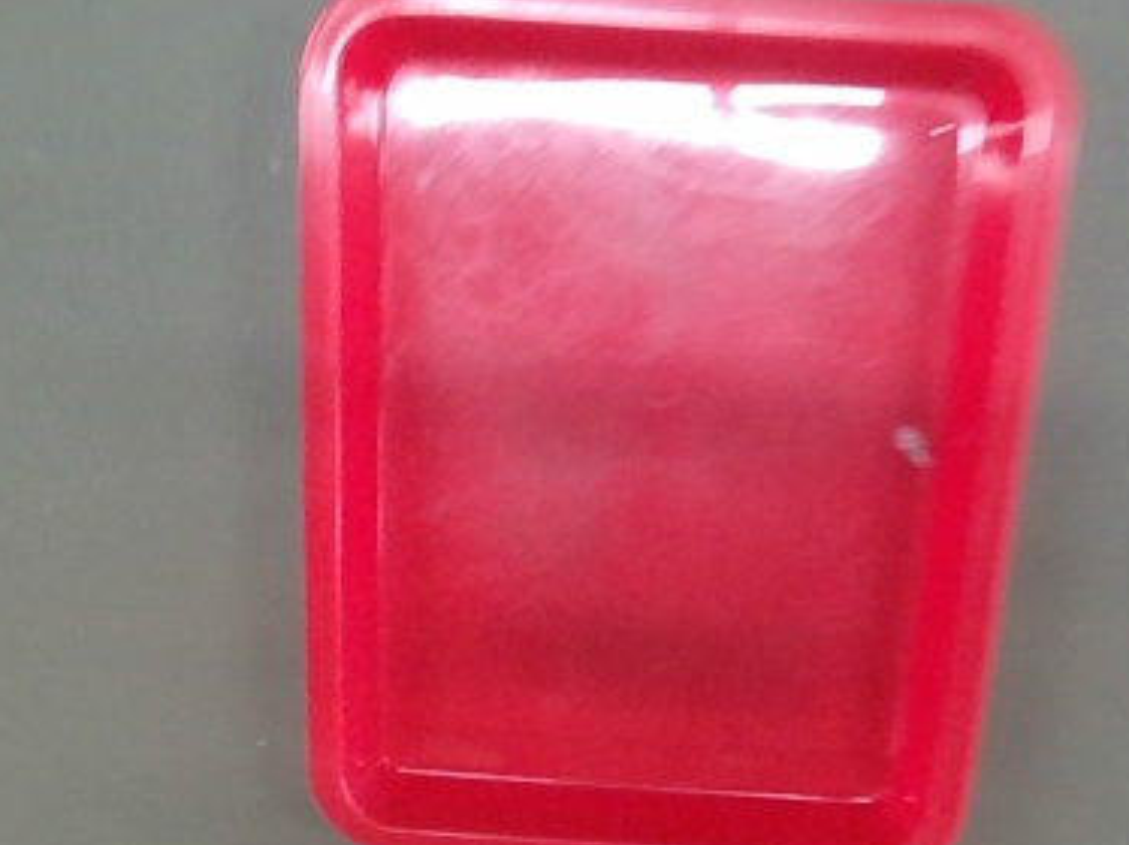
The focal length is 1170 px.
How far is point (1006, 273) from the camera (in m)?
0.41
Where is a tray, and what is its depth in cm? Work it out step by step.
Pixel: (677, 424)
Opposite edges: (306, 407), (1023, 452)
Size in pixels = sqrt((1023 - 306)^2 + (452 - 407)^2) = 718 px
Physical size ≈ 26.3 cm
Distance = focal length * physical size / size in pixels = 1170 * 26.3 / 718 = 42.9 cm
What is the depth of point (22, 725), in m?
0.51
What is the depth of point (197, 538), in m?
0.48
